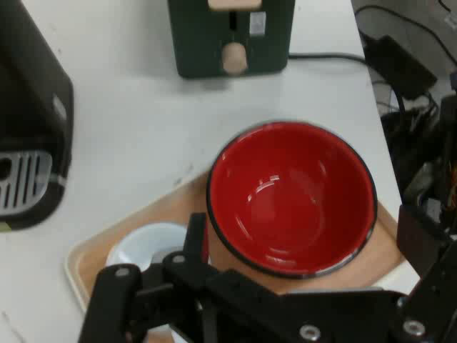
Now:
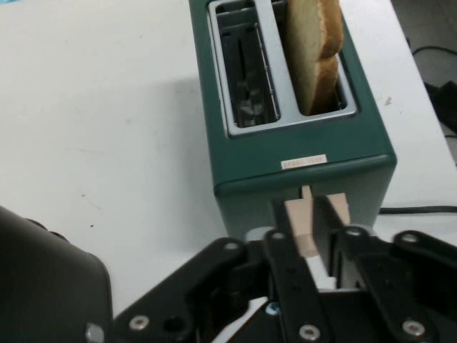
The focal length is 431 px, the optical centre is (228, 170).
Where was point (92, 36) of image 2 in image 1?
out of view
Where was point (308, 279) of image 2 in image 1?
on the gripper
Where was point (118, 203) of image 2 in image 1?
[86, 39]
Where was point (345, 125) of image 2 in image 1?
out of view
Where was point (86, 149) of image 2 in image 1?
out of view
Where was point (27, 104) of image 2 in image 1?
out of view
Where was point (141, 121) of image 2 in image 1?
out of view
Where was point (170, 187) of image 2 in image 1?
[131, 31]
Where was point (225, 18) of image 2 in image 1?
out of view
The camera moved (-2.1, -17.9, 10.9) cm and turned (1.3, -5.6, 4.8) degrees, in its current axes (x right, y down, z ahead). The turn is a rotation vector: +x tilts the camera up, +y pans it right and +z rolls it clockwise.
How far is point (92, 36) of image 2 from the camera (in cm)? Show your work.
Match in image 1: out of view, so can't triangulate
Depth ≈ 60.4 cm
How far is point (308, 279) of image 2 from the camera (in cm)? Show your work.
Match in image 1: it moves with the camera, so can't triangulate
Depth ≈ 11.6 cm
